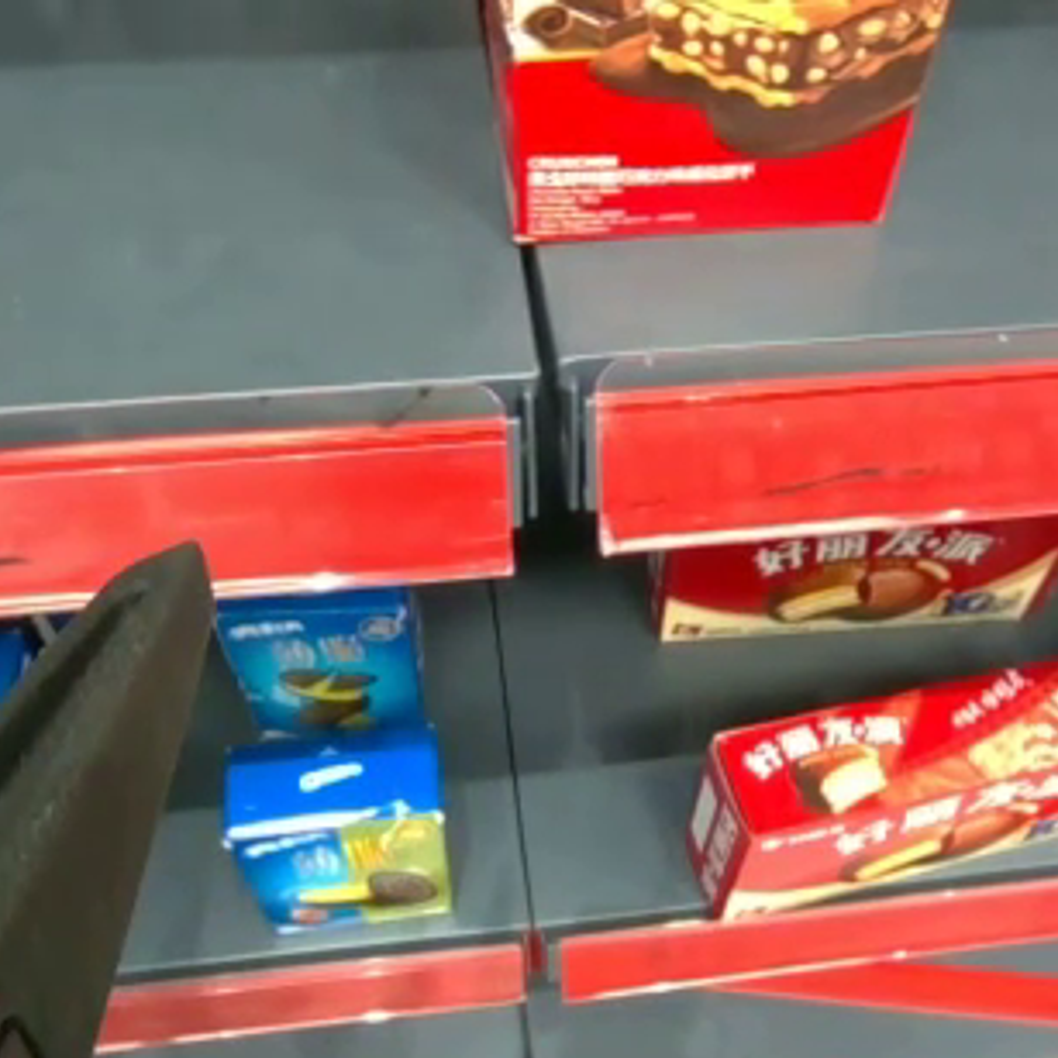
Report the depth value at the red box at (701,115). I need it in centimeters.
26.5 cm
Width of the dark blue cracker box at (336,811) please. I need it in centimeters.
10.0 cm
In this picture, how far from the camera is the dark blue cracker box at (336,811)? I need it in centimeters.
53.0 cm
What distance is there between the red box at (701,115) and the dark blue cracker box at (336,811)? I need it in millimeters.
367 mm
